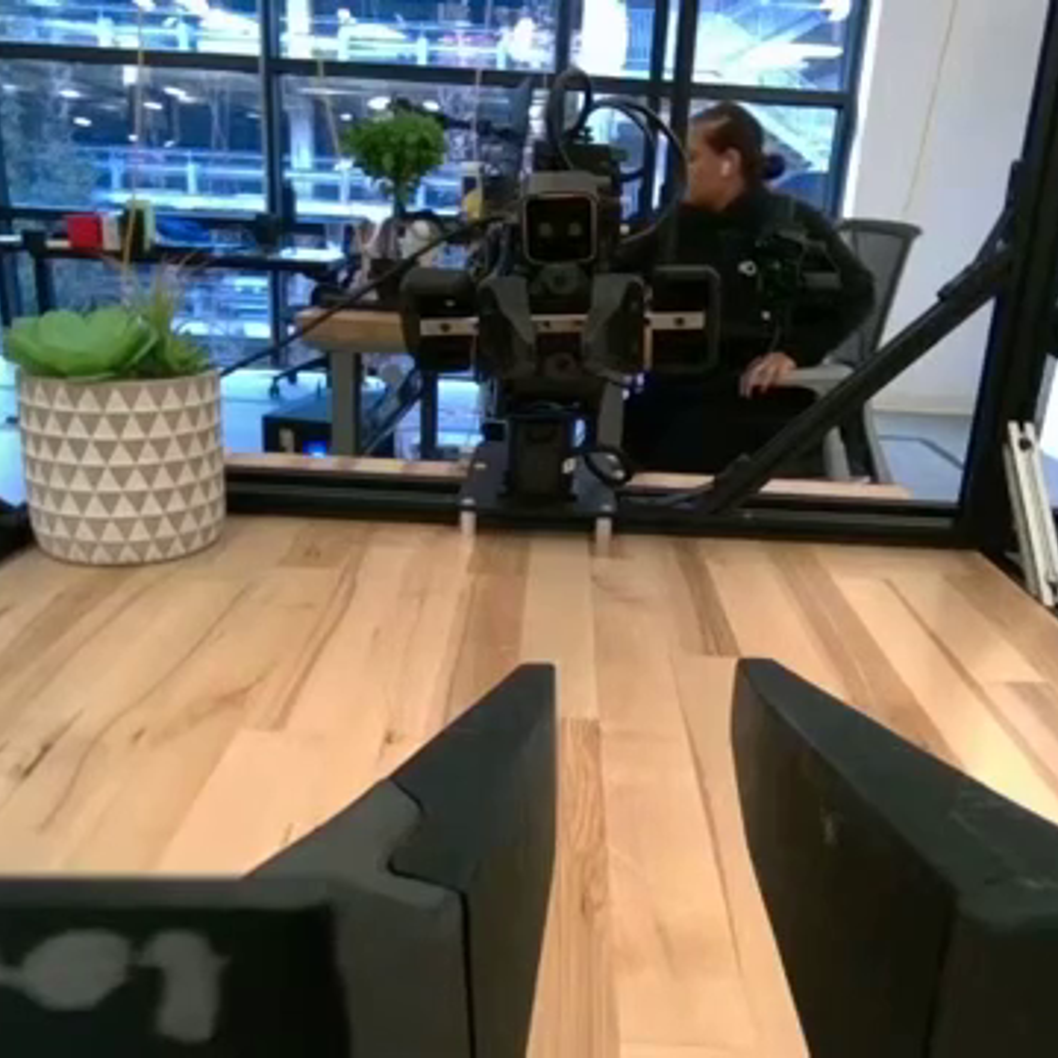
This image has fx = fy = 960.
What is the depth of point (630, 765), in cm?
45.2
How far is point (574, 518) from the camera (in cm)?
76.5
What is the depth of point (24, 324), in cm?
62.5
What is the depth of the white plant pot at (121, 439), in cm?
65.1
